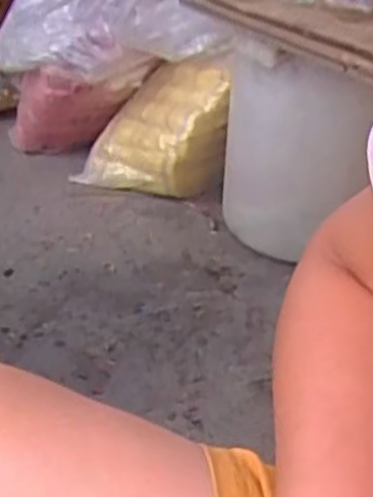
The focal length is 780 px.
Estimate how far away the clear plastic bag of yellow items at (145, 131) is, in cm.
161.2
